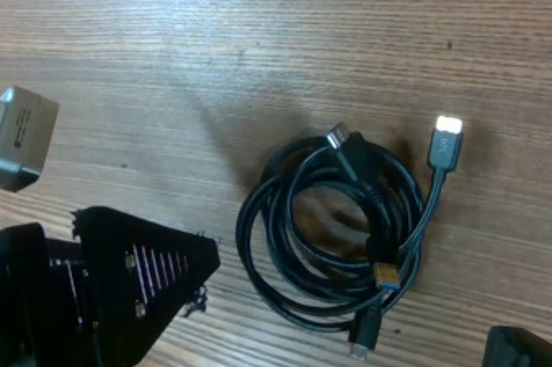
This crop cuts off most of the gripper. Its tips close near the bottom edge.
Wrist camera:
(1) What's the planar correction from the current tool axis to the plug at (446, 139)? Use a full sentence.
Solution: The sideways and vertical offset from the gripper's axis to the plug at (446, 139) is 107 millimeters to the right and 35 millimeters down.
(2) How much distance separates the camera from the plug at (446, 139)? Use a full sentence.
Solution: The range from the camera to the plug at (446, 139) is 277 millimeters.
